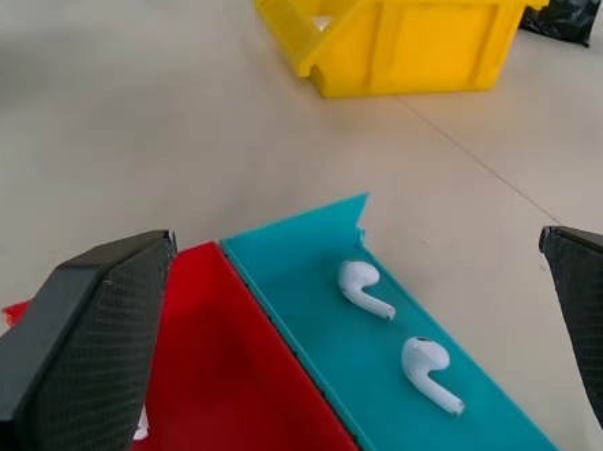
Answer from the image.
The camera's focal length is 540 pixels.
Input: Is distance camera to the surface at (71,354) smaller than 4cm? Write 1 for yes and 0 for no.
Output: 0
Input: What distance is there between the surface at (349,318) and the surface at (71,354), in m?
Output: ~0.182m
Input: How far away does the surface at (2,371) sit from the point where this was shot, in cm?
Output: ~6.1cm
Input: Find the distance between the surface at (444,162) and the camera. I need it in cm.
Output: ~34.3cm
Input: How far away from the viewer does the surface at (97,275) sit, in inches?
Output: ~2.9in
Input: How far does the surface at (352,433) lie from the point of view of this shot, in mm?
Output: ~156mm
